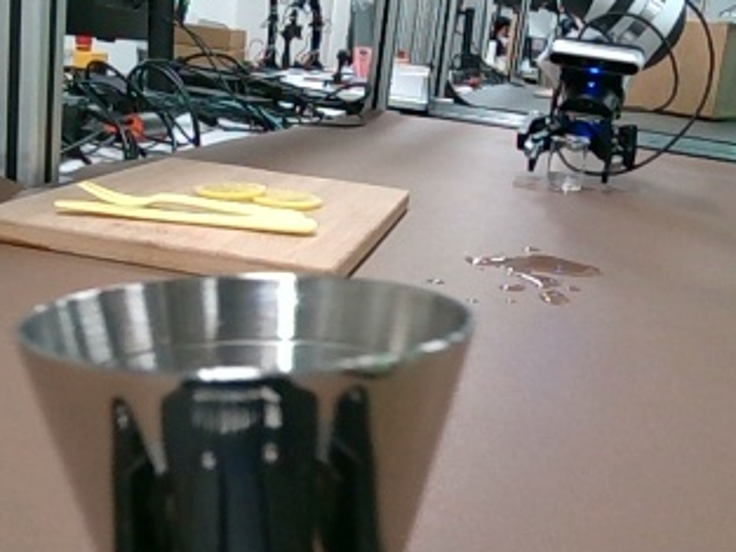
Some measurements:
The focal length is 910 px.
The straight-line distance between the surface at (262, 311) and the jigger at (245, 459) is 5.1 centimetres.
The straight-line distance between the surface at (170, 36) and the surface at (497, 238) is 85.0 centimetres.
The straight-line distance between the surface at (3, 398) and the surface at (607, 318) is 36.9 centimetres.
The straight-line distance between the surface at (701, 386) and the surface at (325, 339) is 39.2 centimetres.
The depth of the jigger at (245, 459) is 8.2 centimetres.
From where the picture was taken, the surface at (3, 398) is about 36.0 centimetres away.
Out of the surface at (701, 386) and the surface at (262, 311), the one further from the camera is the surface at (701, 386).
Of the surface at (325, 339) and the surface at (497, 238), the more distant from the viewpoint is the surface at (497, 238).
